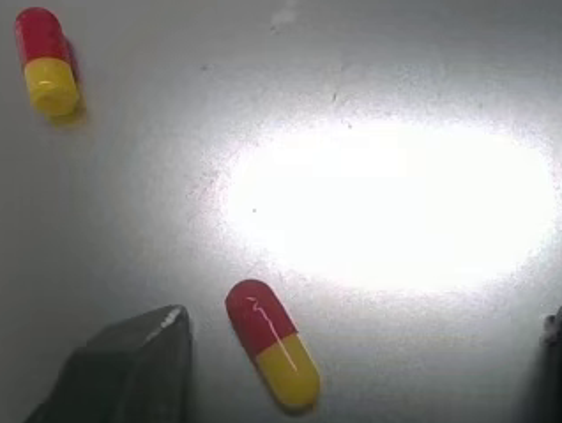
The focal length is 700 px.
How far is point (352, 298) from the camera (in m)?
0.108
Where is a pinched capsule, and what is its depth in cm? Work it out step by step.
Position in the image: (43, 48)
Opposite edges: (33, 7), (59, 117)
Apparent span = sqrt((59 - 33)^2 + (117 - 7)^2) = 113 px
Real span: about 1.9 cm
Distance = focal length * real span / apparent span = 700 * 1.9 / 113 = 11.8 cm
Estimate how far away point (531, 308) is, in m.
0.107
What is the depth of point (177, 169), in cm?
11.3
